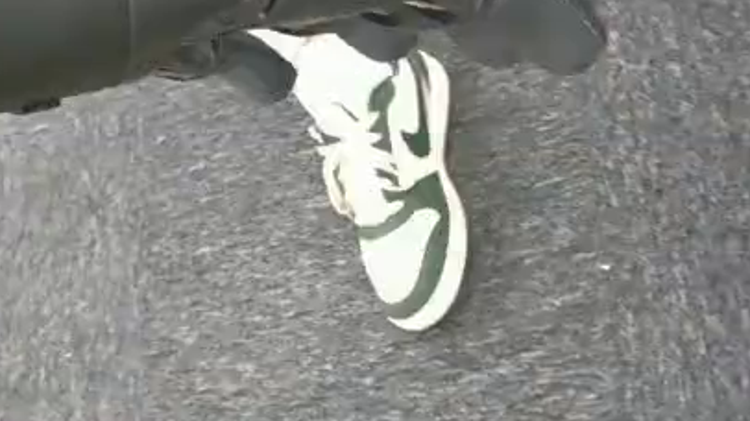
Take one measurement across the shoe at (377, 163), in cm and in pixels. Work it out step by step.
Physical span ~ 10.3 cm
Edge pixels: (327, 186), (445, 133)
Span in pixels = sqrt((445 - 327)**2 + (186 - 133)**2) = 129 px
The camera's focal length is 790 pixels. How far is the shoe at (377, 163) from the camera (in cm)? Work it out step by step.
Depth = focal length * physical span / span in pixels = 790 * 10.3 / 129 = 63.1 cm
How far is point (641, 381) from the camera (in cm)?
54.5
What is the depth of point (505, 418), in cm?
58.7
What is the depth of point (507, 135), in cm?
63.0
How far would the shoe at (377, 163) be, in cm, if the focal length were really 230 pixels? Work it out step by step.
Depth = focal length * physical span / span in pixels = 230 * 10.3 / 129 = 18.4 cm
